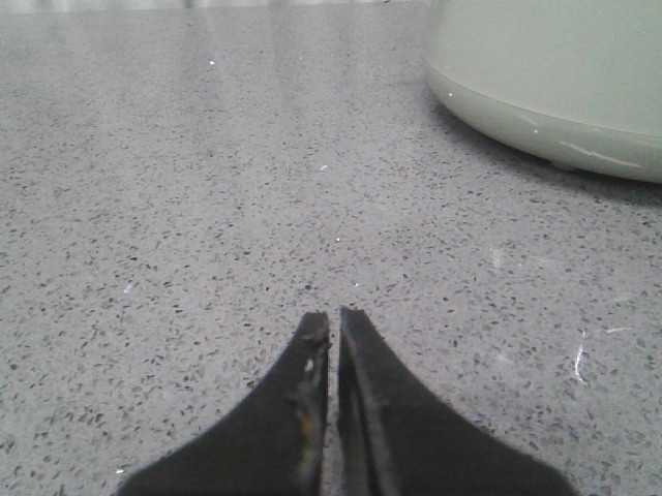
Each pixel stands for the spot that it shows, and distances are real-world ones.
The spot at x=174, y=366 lies at a distance from the spot at x=655, y=434 of about 0.147m.
The spot at x=560, y=398 is at a depth of 0.158m.
The spot at x=655, y=434 appears at a camera distance of 0.148m.
The Euclidean distance from the spot at x=643, y=406 to the spot at x=459, y=380 measures 0.054m.
From the lens, the spot at x=403, y=178 is about 0.270m away.
